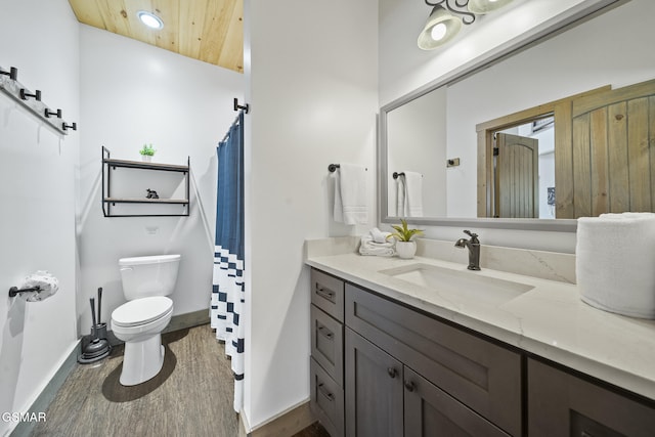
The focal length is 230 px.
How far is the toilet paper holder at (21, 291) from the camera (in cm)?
109.6
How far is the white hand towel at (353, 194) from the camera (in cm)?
136.8
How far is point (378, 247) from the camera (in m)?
1.37
